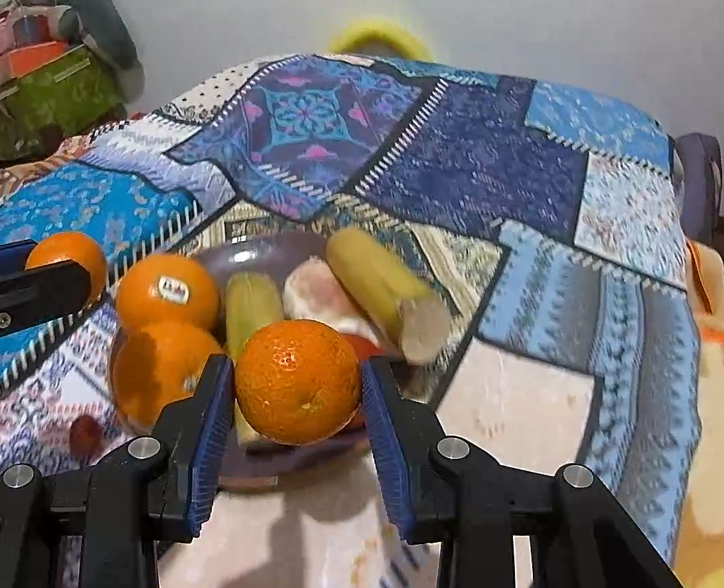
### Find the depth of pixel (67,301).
~115 mm

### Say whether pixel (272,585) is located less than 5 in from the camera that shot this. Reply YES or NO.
NO

